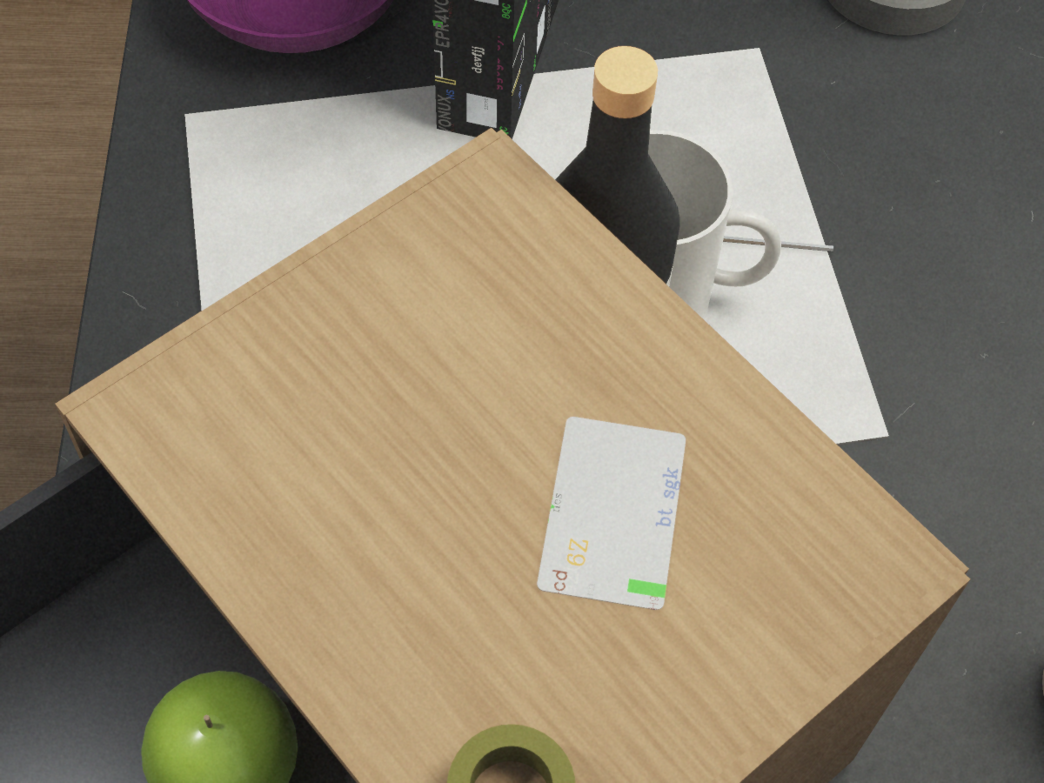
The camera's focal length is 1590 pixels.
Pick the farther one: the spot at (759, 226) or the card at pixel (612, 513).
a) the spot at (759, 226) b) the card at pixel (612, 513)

a)

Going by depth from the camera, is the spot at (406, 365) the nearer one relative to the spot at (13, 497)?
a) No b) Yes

b)

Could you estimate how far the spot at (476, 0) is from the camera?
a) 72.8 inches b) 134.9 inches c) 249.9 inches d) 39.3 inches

d)

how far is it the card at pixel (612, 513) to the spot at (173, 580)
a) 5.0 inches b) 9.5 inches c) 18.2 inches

b)

